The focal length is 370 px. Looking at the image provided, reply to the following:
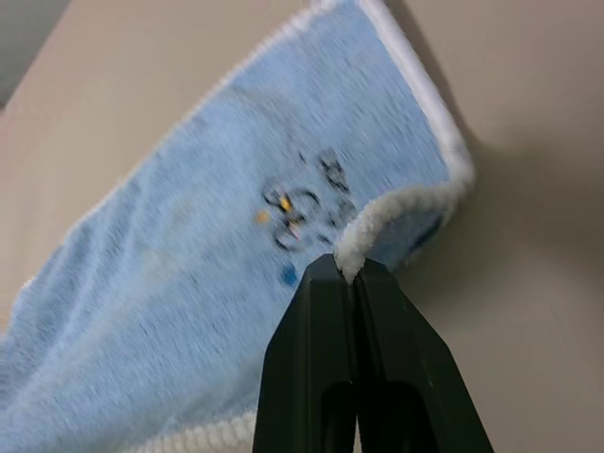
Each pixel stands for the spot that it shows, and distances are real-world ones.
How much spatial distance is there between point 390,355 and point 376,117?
96 millimetres

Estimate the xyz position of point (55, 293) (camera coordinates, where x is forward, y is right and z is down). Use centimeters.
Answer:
(28.1, -18.4, 5.2)

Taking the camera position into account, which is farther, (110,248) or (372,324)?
(110,248)

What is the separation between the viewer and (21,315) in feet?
0.96

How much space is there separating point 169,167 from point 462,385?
194 mm

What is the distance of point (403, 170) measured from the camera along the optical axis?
0.413 feet

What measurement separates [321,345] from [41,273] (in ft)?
1.03

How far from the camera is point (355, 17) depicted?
0.502ft

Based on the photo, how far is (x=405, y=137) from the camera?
0.421 feet

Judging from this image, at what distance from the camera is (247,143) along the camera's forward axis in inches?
6.65

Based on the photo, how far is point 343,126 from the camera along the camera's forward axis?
0.469 ft

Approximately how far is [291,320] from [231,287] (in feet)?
0.28

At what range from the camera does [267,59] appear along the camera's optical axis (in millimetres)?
177

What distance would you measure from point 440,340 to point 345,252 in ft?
0.09

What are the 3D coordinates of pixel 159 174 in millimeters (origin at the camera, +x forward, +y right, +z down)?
(220, -82, -31)

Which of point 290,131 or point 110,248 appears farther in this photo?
point 110,248

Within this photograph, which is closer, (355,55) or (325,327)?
(325,327)

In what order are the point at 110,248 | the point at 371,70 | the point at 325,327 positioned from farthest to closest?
the point at 110,248
the point at 371,70
the point at 325,327

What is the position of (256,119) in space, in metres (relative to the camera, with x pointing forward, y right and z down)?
(0.169, -0.019, -0.049)

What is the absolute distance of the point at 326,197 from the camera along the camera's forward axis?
14.0 centimetres

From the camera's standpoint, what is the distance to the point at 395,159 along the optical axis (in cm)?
12.8

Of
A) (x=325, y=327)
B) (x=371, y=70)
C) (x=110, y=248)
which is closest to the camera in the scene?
(x=325, y=327)

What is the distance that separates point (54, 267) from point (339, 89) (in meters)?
0.27
